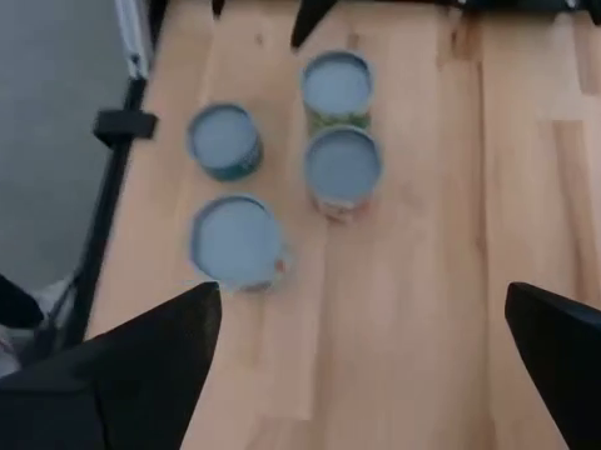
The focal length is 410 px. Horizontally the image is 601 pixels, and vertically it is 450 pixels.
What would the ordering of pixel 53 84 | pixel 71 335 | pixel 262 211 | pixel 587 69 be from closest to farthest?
pixel 262 211 < pixel 71 335 < pixel 587 69 < pixel 53 84

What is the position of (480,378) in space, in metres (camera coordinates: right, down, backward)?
(0.142, 0.121, -0.309)

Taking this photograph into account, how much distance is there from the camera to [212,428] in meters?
0.321

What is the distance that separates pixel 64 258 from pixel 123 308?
41.57 inches

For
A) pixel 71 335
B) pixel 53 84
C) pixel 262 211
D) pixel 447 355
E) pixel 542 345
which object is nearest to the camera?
pixel 542 345

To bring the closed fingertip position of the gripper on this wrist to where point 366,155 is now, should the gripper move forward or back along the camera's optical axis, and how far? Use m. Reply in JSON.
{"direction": "forward", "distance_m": 0.209}

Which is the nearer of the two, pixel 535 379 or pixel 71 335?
pixel 535 379

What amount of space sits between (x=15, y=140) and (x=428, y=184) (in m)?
1.517

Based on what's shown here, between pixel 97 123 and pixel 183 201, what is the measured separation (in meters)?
0.122

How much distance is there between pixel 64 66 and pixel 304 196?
1.500 m

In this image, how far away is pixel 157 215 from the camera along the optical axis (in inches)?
14.99

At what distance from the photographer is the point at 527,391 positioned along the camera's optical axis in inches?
11.90

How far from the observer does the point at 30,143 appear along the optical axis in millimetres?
1411

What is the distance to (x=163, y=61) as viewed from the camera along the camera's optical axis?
0.433 metres

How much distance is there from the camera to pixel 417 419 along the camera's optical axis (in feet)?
1.004

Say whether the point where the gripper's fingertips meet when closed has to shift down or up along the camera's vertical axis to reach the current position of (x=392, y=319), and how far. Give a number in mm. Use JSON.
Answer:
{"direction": "down", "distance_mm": 58}

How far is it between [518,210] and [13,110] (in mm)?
1658

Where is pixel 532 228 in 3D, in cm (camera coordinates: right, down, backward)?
(20.2, 0.3, -33.8)

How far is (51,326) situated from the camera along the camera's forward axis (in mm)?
336

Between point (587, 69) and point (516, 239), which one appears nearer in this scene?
point (516, 239)

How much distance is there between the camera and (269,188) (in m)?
0.377

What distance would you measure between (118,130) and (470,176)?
33.3cm

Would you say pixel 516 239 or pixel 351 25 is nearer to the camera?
pixel 516 239

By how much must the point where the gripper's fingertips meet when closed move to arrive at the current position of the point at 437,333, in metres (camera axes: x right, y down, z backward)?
(0.093, 0.069, -0.215)

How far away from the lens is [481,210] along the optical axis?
348mm

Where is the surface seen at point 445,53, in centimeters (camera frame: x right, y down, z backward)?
(14.6, -17.3, -40.0)

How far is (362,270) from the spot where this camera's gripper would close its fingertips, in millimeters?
240
